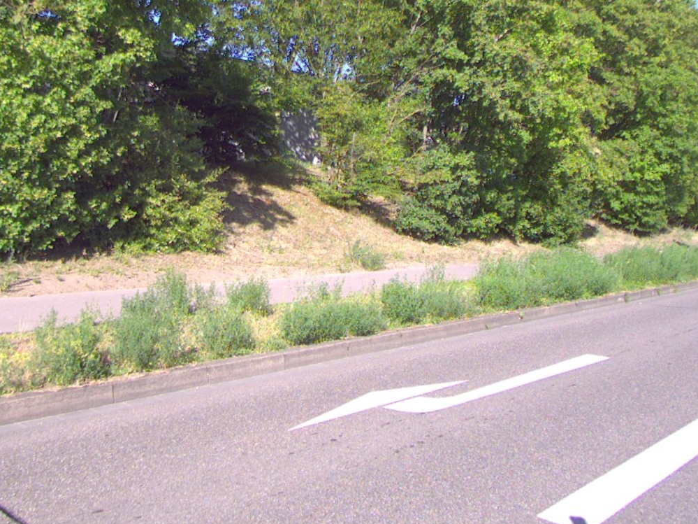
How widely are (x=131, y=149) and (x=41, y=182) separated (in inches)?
156

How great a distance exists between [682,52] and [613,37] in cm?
288

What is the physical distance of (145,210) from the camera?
39.1ft

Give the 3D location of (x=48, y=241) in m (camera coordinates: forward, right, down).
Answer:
(10.76, -4.92, -0.29)

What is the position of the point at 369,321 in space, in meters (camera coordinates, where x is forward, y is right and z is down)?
(8.17, 0.21, 0.65)

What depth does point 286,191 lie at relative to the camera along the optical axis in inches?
713

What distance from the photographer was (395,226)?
19095 mm

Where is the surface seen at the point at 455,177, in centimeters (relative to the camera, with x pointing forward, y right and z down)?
(1872, 267, -212)

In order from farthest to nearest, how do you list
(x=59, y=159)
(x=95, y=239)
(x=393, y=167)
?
(x=393, y=167), (x=95, y=239), (x=59, y=159)

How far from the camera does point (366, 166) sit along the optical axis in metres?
18.5

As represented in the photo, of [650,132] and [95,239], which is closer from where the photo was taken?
[95,239]

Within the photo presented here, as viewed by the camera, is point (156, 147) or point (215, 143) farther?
point (215, 143)

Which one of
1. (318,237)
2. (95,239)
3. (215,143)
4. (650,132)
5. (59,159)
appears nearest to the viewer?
(59,159)

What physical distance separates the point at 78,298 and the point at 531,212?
16976 millimetres

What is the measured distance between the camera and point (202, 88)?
52.8ft

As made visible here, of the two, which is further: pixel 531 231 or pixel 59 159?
pixel 531 231

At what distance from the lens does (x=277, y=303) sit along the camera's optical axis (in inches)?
376

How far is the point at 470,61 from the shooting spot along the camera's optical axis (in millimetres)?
18348

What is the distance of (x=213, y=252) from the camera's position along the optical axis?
1301cm

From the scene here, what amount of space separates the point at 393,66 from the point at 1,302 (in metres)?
16.8

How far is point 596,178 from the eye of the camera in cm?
2451

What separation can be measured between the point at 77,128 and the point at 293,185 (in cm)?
949

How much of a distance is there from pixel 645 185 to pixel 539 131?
10.5 metres
